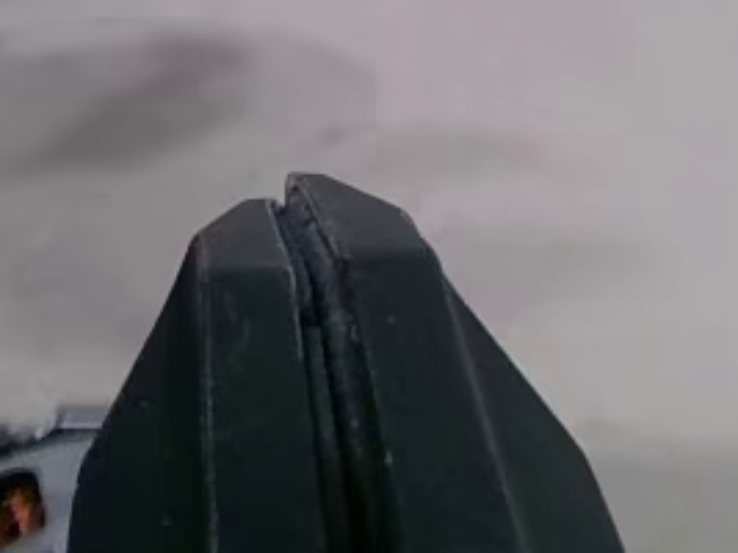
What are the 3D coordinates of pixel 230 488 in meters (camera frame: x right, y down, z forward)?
(-0.008, 0.012, 0.062)

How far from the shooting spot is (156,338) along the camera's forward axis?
0.077 m

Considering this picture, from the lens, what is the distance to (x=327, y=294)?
7.6cm

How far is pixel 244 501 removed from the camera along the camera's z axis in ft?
0.202

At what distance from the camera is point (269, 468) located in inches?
2.50

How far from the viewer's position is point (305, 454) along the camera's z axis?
6.5cm

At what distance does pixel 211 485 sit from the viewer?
0.062 m

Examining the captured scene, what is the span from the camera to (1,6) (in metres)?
0.326

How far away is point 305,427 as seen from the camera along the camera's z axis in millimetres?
66

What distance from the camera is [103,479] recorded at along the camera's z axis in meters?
0.069

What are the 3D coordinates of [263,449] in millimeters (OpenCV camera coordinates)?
(-6, 10, 64)
